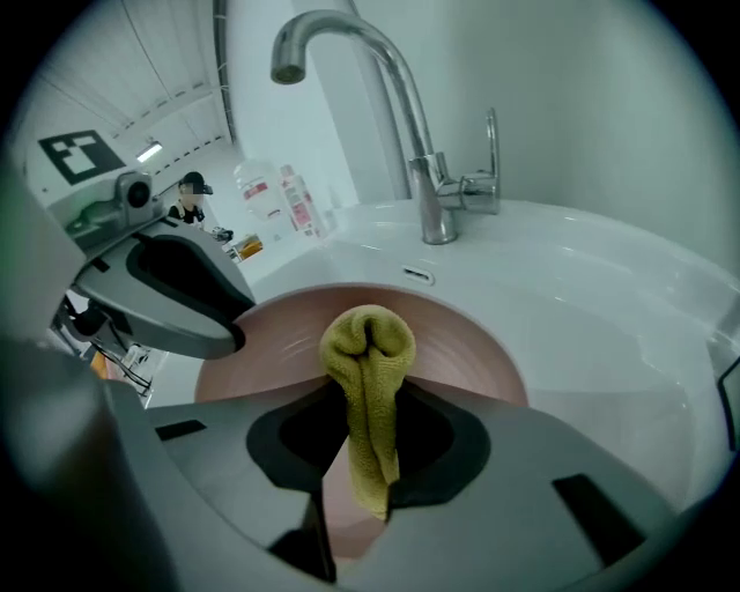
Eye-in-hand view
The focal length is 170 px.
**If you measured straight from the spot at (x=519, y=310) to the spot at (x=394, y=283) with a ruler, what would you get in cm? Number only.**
16.3

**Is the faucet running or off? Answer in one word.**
Off

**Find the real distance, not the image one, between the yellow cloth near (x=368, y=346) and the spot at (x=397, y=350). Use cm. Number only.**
1.4

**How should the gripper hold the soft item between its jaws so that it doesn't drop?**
Keep a firm, steady pinch.

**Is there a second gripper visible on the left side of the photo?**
Yes, there is.

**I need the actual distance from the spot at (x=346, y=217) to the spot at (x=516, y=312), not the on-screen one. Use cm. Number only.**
42.9

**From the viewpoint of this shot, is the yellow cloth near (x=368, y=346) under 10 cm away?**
yes

